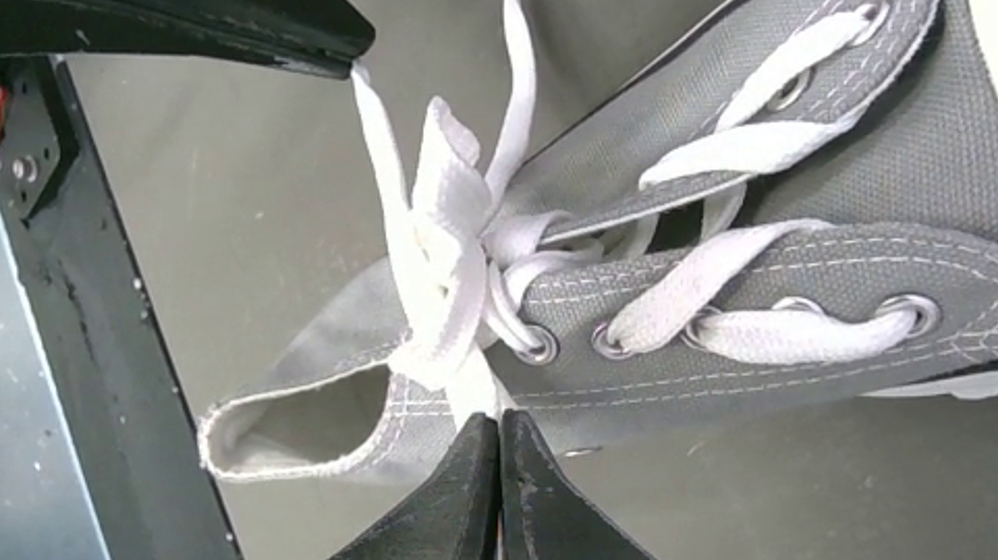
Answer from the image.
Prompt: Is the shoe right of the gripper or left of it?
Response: right

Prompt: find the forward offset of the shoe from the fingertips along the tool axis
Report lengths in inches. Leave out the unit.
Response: 0.7

